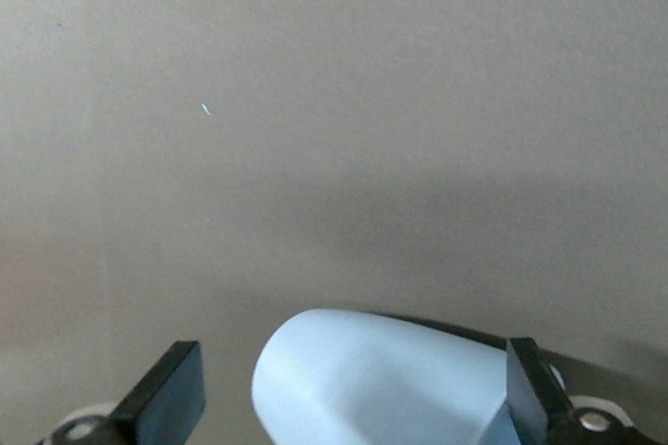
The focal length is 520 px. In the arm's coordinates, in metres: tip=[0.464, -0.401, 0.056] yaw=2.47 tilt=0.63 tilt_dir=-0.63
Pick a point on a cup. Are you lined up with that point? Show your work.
Cup: at (386, 399)
Where the gripper would land if lowered straight down: (406, 342)
Offset right in the picture ≈ 0.007 m (measured in the arm's xy plane; from this camera angle, the point appears left of the landing spot)
Offset up in the picture ≈ -0.009 m
Picture right, in the arm's axes = (cos(yaw), sin(yaw)) = (cos(2.47), sin(2.47)) = (-0.783, 0.622)
Picture up, in the arm's axes = (-sin(yaw), cos(yaw)) = (-0.622, -0.783)
Move = offset right * picture right + offset up * picture up = 0.007 * (-0.783, 0.622) + (-0.009) * (-0.622, -0.783) = (0.000, 0.011) m
Goal = tip + move = (0.464, -0.401) + (0.000, 0.011) = (0.464, -0.390) m
Distance to move = sqrt(0.000^2 + 0.011^2) = 0.011 m
Lined up (within 0.02 m)? 0.011 < 0.02, so yes
